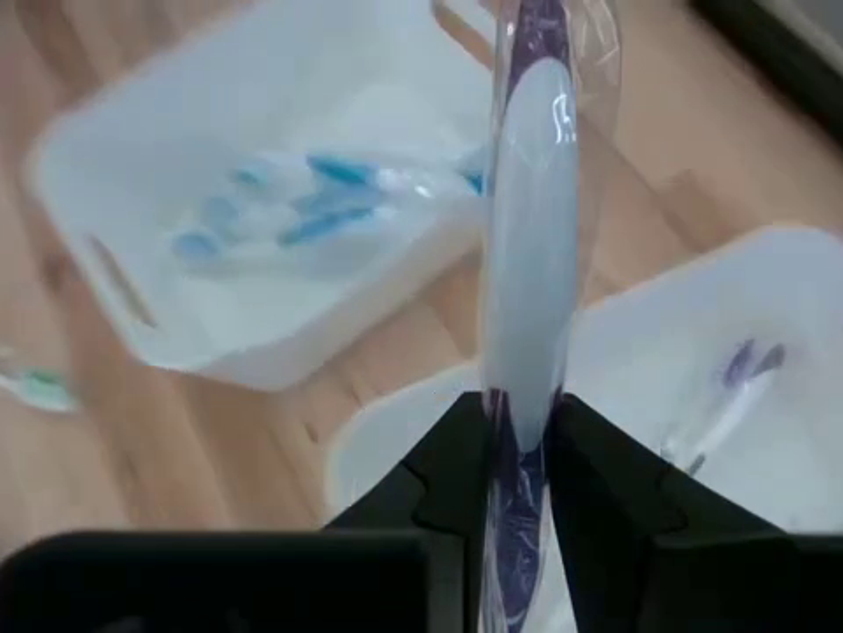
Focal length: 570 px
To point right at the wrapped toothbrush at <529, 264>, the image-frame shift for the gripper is up.
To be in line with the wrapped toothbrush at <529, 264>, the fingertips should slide 1 mm right.
